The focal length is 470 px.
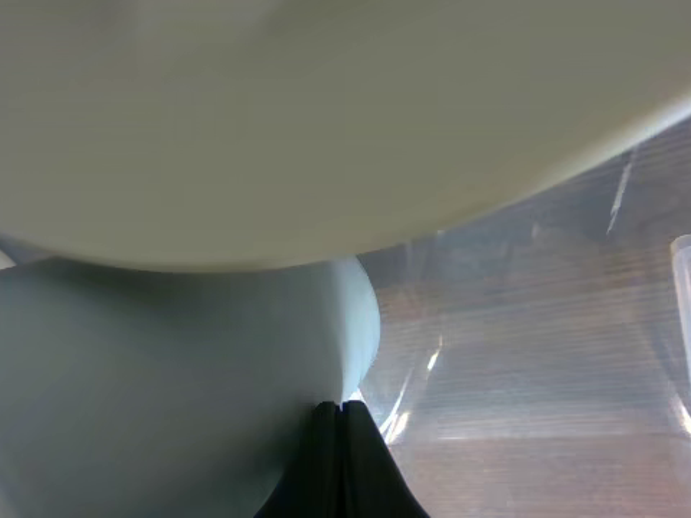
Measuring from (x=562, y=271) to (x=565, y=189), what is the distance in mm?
24

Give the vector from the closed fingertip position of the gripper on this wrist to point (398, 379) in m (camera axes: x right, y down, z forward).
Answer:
(0.019, 0.009, 0.070)

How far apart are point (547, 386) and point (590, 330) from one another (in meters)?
0.03

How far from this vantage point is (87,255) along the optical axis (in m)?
0.06

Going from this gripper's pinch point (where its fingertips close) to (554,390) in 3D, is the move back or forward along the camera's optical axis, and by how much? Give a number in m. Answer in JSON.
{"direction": "forward", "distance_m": 0.051}

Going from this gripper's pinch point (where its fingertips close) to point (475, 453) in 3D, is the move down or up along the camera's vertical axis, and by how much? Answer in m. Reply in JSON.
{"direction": "down", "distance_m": 0.037}

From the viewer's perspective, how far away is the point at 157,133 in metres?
0.08

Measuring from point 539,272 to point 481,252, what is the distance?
0.65 inches

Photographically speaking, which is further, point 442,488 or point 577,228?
point 442,488

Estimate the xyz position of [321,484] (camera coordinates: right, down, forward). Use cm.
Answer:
(-0.3, 3.0, 6.3)

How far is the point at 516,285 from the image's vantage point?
0.440ft

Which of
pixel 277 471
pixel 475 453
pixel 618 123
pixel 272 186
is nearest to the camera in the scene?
pixel 618 123

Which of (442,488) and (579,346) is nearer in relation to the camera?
(579,346)

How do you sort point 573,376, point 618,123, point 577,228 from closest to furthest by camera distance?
1. point 618,123
2. point 577,228
3. point 573,376

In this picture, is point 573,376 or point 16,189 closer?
point 16,189

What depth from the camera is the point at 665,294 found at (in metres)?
0.12

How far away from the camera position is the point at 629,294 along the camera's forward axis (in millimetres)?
125

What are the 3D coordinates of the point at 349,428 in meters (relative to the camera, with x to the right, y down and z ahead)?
(0.001, 0.029, 0.079)

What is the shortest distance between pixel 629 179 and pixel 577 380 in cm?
6.4

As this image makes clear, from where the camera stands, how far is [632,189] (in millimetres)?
113

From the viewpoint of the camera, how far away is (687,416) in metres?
0.14

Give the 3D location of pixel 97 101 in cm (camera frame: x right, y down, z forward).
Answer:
(-4.7, -3.0, 8.7)

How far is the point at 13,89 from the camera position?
0.09 metres

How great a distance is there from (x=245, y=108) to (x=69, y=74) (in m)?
0.04

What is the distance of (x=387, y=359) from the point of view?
162 millimetres

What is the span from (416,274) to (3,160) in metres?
0.10

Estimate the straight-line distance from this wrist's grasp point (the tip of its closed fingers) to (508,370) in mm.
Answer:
75
